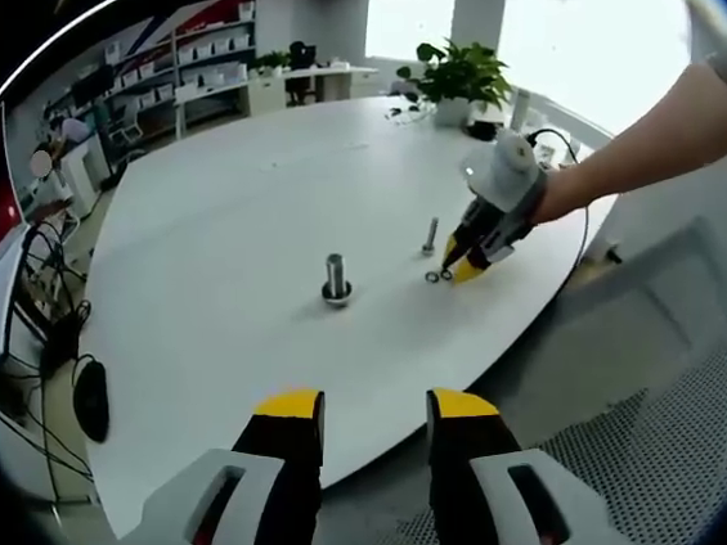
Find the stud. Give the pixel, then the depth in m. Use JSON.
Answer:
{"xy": [336, 275], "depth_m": 0.295}

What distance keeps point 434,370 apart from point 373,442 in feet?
0.33

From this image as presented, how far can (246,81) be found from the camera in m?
2.25

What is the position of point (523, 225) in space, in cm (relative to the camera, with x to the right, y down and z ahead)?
(17.7, -5.2, 26.2)

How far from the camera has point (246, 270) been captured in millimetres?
363

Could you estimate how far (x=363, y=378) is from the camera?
0.27m

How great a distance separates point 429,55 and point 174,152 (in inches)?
38.00

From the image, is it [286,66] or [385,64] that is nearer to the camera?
[286,66]

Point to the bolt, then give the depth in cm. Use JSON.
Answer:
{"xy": [430, 234], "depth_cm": 38.8}

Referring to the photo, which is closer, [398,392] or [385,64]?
[398,392]

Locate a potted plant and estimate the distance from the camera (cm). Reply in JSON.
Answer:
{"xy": [460, 80], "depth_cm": 73.0}

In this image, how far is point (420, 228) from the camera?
440 millimetres

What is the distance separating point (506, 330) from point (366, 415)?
20.1 centimetres

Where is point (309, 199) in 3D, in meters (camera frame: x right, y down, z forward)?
(-0.101, -0.135, 0.487)

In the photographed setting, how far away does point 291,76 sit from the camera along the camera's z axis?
2391mm

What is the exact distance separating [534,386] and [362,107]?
117.5 cm

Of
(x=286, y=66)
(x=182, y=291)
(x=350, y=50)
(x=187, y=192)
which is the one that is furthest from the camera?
(x=350, y=50)

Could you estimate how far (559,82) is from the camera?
1493 millimetres

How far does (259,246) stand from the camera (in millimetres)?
399

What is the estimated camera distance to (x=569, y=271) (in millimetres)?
382
